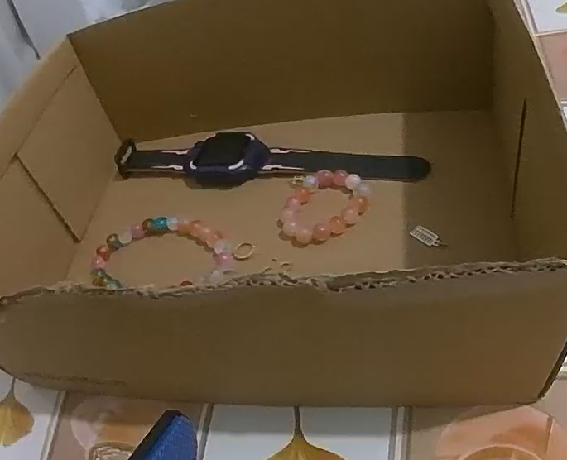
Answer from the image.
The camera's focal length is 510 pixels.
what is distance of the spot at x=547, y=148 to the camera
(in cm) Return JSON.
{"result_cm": 17.1}
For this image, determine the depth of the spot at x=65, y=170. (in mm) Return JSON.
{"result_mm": 334}
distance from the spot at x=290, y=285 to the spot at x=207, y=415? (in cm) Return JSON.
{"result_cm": 13.1}
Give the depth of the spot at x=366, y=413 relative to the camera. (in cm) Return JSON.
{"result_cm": 21.9}
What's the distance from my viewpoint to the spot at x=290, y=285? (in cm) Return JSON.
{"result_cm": 14.1}
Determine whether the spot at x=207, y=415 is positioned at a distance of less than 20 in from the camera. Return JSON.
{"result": true}
